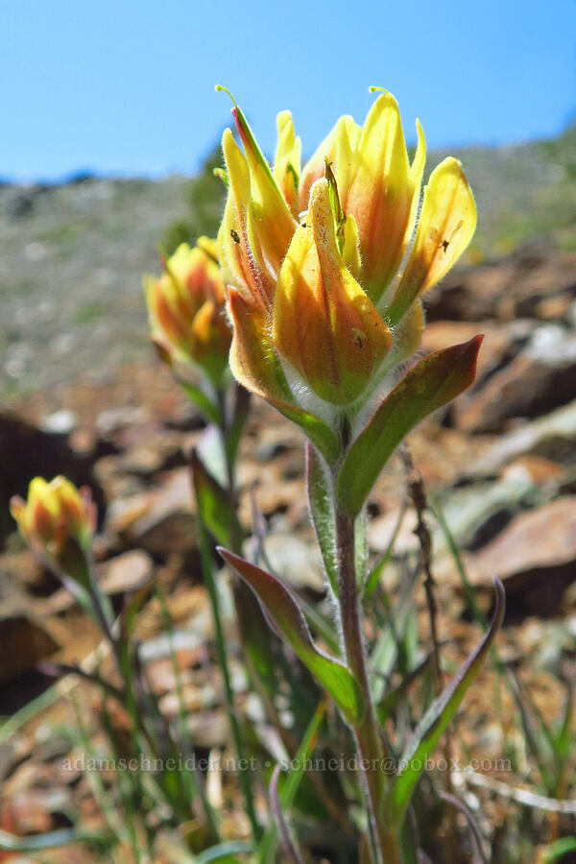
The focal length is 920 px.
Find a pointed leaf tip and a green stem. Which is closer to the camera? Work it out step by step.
Pointed leaf tip: at (404, 417), depth ≈ 10.0 cm
Green stem: at (228, 679), depth ≈ 17.5 cm
Comparison: 10.0 < 17.5
Closer to the camera: pointed leaf tip
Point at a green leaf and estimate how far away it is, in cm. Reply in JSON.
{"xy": [441, 716], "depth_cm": 11.1}
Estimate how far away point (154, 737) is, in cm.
19.9
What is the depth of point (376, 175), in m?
0.103
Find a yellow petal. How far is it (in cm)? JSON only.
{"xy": [326, 311], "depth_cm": 9.8}
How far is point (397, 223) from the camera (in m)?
0.104
